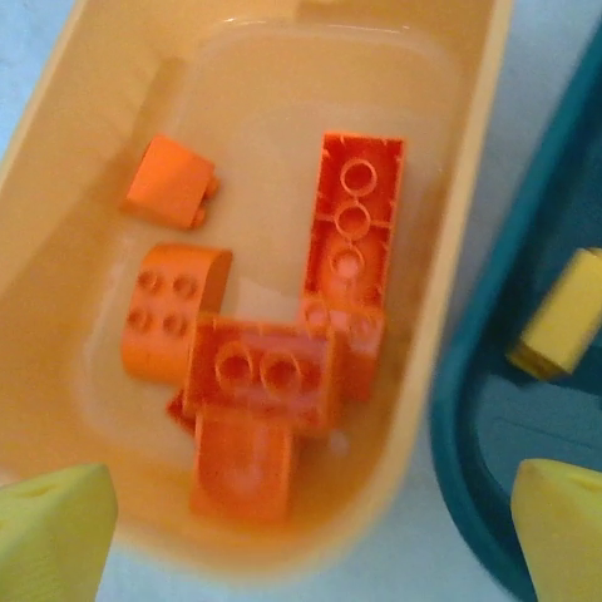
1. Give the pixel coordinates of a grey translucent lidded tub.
no grey translucent lidded tub in this image
2. How far is the fingertip position from the dark teal plastic tub? (in cm)
10.4
